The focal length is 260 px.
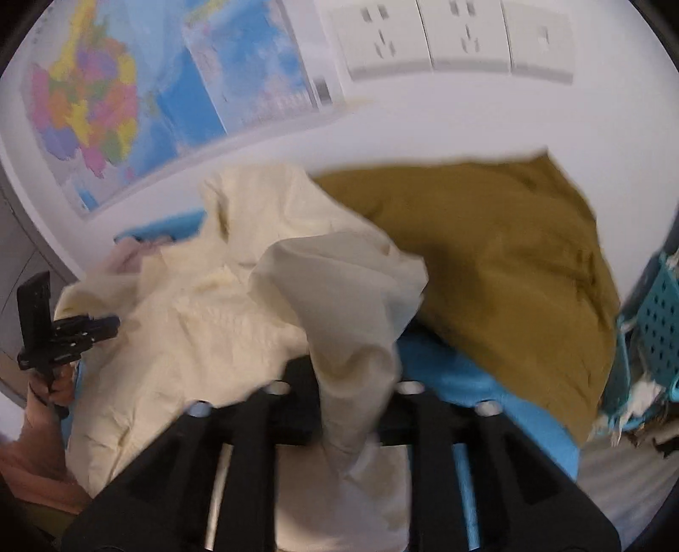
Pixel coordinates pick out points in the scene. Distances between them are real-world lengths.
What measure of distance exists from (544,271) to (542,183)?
0.352 feet

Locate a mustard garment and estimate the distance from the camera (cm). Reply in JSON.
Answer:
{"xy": [487, 254], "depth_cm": 17.2}

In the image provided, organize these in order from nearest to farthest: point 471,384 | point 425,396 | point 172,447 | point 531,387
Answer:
1. point 172,447
2. point 425,396
3. point 531,387
4. point 471,384

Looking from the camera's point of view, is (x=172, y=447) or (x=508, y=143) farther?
(x=508, y=143)

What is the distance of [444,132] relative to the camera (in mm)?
214

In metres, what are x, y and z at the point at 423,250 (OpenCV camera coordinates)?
(0.063, -0.018, 0.195)

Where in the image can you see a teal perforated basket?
[654,314]

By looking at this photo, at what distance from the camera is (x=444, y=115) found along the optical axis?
20.1cm

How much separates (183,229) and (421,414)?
0.509 metres

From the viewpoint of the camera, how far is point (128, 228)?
514 millimetres

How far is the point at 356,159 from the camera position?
0.269 m

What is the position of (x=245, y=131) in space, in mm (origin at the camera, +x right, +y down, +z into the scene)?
(-115, -170, 266)

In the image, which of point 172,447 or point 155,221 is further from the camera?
point 155,221

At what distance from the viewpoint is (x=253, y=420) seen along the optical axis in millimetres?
61

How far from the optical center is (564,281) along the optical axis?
5.79 inches

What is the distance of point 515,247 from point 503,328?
0.068 metres

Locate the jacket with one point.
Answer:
[191,322]

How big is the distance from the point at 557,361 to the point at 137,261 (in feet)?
2.072

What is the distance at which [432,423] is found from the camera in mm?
59

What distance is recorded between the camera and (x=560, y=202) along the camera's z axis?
17.8 centimetres
